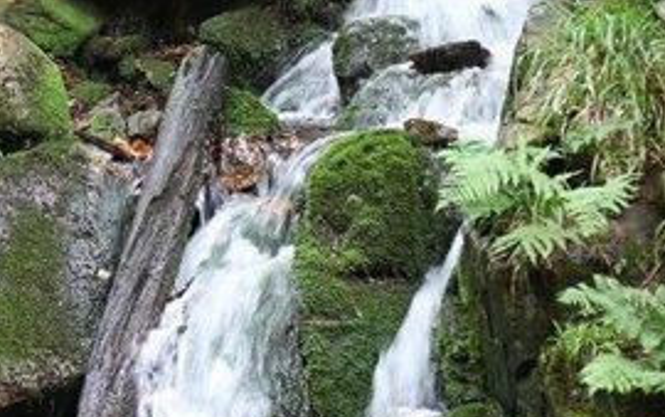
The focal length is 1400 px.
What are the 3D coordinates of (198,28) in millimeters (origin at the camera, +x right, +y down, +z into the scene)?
(-1176, -1572, 12485)

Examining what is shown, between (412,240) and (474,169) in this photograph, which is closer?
(474,169)

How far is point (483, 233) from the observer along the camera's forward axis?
7.64m

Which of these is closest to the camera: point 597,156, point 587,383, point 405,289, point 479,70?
point 587,383

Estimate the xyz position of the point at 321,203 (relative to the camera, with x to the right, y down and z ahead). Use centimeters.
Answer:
(-7, -3, 905)

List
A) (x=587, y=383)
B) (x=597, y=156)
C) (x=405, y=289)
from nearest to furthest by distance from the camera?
(x=587, y=383)
(x=597, y=156)
(x=405, y=289)

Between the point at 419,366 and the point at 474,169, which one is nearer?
the point at 474,169

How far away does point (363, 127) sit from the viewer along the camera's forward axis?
1070cm

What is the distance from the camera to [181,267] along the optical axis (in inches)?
374

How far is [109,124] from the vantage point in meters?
11.0

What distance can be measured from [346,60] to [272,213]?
7.34 ft

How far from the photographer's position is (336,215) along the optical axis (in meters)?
9.00

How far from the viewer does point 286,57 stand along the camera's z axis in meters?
12.2

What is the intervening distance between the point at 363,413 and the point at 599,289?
7.76 ft

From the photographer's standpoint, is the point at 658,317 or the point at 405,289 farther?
the point at 405,289

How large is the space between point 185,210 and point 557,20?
2942mm

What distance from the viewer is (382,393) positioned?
8.36 metres

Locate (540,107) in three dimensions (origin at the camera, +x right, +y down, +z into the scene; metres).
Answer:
(1.17, -0.56, 7.86)

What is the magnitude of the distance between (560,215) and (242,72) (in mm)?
5678

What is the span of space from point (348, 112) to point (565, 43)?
10.5ft

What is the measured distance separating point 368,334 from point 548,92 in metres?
1.85

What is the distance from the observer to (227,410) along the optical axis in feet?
28.2

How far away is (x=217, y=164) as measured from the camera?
409 inches
